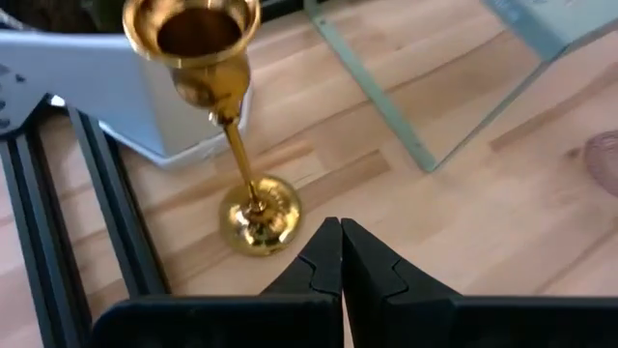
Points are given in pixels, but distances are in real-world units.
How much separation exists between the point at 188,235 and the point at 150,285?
0.043 meters

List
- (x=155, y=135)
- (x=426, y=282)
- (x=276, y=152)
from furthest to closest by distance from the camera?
(x=276, y=152) > (x=155, y=135) > (x=426, y=282)

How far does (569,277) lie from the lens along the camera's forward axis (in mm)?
222

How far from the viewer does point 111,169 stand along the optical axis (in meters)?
0.248

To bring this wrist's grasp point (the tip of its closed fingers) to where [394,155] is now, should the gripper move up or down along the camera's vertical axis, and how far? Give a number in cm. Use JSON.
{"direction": "up", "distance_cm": 3.7}

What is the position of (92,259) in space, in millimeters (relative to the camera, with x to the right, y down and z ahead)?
(-166, 62, 234)

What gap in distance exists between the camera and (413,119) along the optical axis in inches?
10.48

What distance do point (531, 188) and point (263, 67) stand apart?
0.816 ft

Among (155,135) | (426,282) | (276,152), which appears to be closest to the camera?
(426,282)

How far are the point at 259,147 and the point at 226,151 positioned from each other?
0.091ft

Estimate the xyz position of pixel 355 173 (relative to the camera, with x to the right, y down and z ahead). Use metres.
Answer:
(0.036, -0.003, 0.253)

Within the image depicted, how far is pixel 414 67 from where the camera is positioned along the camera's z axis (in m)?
0.283

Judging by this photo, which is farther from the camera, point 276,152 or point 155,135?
point 276,152

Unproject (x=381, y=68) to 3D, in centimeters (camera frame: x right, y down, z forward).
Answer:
(6.4, -9.9, 28.3)

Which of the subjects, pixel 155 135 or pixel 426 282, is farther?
pixel 155 135

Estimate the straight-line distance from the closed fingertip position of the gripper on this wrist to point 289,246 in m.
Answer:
0.135

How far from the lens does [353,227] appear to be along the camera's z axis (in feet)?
0.319

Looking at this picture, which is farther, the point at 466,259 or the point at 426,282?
the point at 466,259

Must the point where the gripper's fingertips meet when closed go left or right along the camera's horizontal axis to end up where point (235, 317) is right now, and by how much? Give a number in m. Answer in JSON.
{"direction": "left", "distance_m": 0.019}

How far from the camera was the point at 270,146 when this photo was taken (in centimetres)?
26.4

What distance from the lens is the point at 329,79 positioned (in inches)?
11.11

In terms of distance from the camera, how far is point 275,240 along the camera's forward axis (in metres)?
0.236

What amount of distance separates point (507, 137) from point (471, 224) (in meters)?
0.083

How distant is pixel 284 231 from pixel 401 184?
0.326 ft

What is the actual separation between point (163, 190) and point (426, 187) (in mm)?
212

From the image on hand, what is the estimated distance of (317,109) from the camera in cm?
27.3

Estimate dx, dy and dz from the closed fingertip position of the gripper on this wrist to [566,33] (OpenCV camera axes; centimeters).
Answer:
(8.7, -7.4, 0.8)
